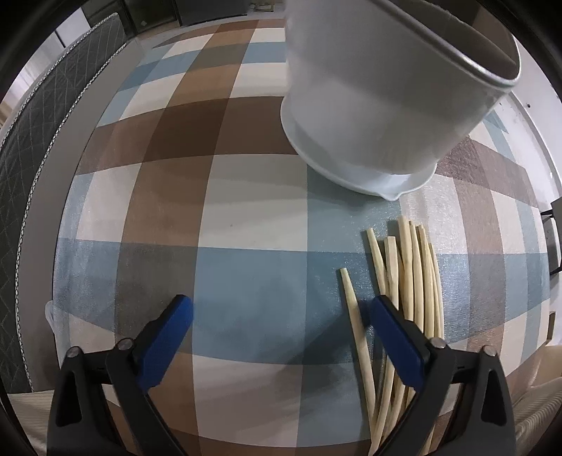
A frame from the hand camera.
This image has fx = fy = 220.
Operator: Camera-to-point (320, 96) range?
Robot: 7.2 centimeters
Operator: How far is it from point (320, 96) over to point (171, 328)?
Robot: 11.9 centimeters
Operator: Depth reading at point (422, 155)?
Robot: 7.8 centimeters
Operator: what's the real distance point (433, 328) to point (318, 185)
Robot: 11.5 centimeters
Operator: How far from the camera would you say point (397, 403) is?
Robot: 8.9 centimeters
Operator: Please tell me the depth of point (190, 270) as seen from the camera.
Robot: 11.5 centimeters
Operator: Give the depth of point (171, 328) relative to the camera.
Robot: 8.4 centimeters
